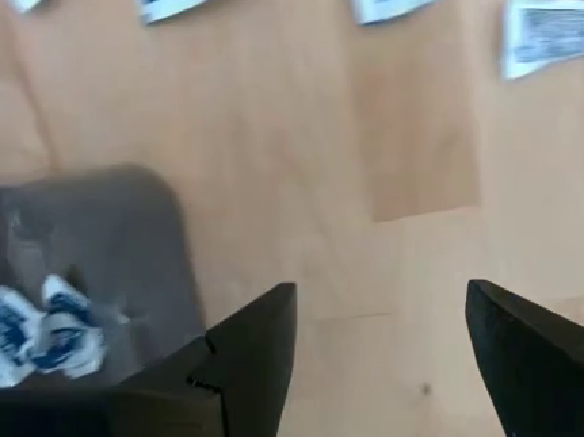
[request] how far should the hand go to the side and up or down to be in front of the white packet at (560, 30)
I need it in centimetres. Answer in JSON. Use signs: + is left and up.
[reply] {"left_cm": -7.5, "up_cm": 6.7}
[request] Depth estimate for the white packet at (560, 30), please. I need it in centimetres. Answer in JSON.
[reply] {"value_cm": 16.7}
